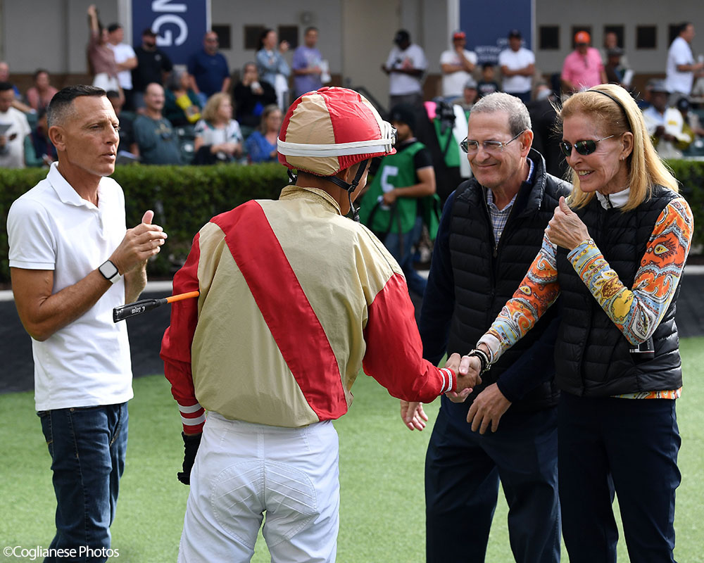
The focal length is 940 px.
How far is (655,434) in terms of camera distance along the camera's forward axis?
9.94ft

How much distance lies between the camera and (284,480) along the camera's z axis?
8.68 feet

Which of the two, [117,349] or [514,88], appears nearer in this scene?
[117,349]

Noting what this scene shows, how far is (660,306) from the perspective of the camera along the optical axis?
2.97 metres

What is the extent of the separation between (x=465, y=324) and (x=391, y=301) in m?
1.01

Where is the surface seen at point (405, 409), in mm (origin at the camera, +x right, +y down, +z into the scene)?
(213, 506, 3707)

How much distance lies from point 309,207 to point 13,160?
8564mm

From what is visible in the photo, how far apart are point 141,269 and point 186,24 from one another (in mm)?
10250

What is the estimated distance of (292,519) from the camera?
2.69 metres

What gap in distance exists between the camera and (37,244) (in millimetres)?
3381

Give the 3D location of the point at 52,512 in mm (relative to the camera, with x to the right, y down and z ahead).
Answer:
(-1574, 1215, 4922)

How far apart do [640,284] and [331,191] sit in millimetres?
1045

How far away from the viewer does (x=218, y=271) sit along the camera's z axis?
267 cm

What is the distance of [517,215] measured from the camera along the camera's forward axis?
3520 mm

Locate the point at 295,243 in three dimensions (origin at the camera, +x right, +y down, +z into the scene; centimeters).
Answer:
(-16, -11, 264)

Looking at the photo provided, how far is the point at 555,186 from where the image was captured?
11.8 feet

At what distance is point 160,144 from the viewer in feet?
34.6

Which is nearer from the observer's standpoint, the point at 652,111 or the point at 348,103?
the point at 348,103

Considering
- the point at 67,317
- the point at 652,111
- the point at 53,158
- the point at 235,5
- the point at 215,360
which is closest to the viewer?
the point at 215,360

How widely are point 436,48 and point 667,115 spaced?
1041 centimetres

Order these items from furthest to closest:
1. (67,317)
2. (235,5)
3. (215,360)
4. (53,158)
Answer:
1. (235,5)
2. (53,158)
3. (67,317)
4. (215,360)

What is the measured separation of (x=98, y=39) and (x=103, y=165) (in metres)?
9.38

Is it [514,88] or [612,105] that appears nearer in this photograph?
[612,105]
